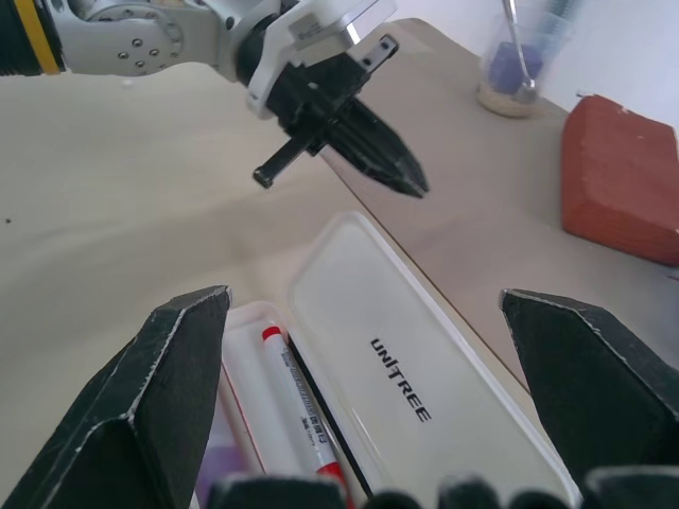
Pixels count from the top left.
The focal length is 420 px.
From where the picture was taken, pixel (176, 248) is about 332 mm away.
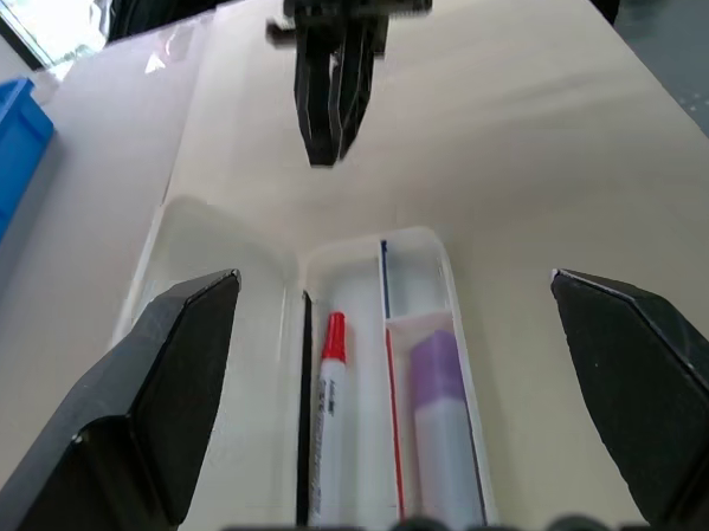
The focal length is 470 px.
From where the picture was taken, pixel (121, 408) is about 59 mm away.
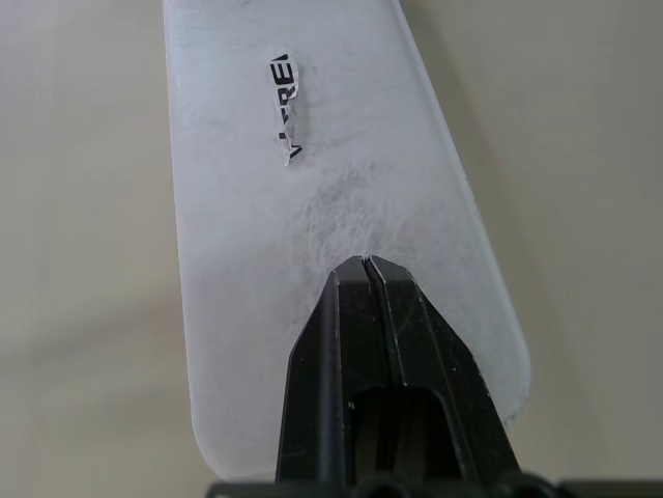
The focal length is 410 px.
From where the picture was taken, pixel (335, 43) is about 133 mm away.
